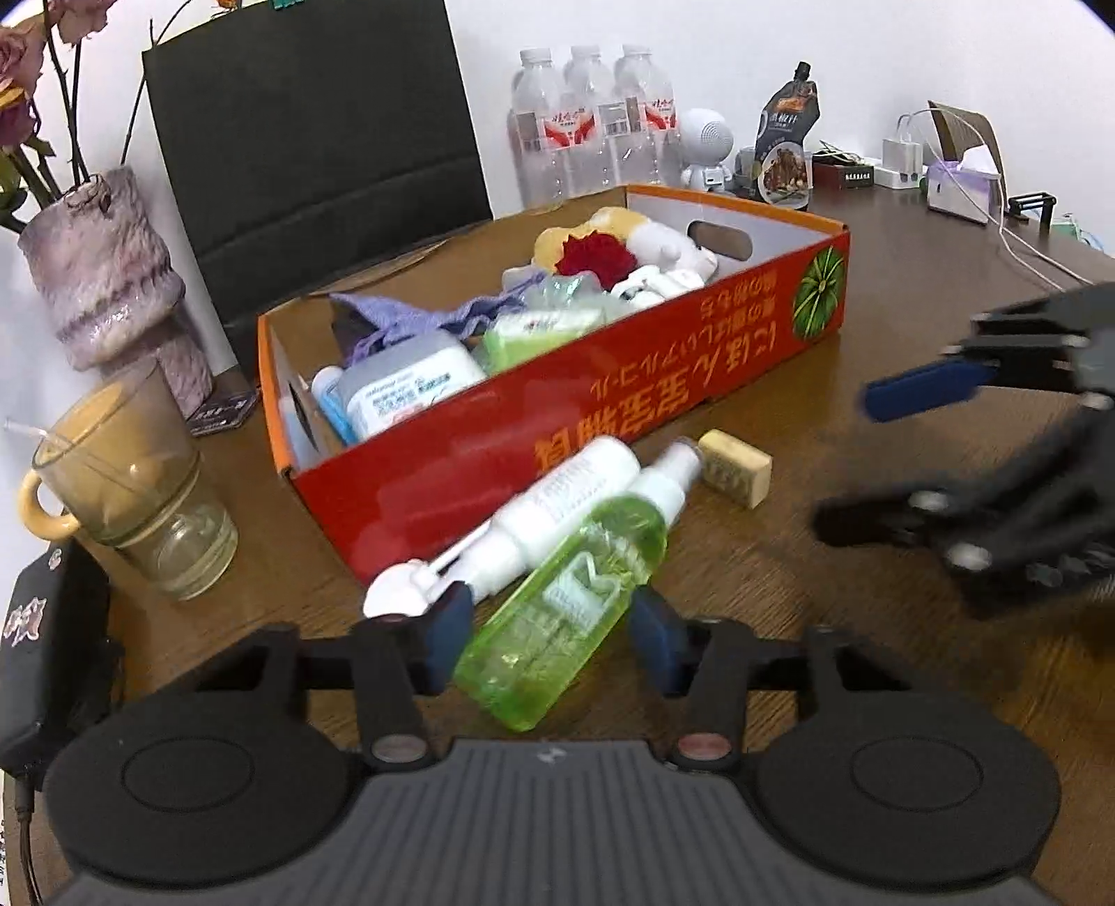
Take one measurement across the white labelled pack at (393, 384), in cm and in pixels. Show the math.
True size ≈ 6.2 cm
Opposite edges: (343, 410), (466, 348)
Apparent size = √((466 − 343)² + (410 − 348)²) = 138 px
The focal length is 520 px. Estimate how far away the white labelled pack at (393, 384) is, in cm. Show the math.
Depth = focal length × true size ÷ apparent size = 520 × 6.2 ÷ 138 = 23.4 cm
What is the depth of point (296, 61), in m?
0.269
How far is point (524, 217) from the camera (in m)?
0.377
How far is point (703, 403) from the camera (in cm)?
26.3
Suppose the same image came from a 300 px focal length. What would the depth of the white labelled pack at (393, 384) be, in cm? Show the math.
Depth = focal length × true size ÷ apparent size = 300 × 6.2 ÷ 138 = 13.5 cm
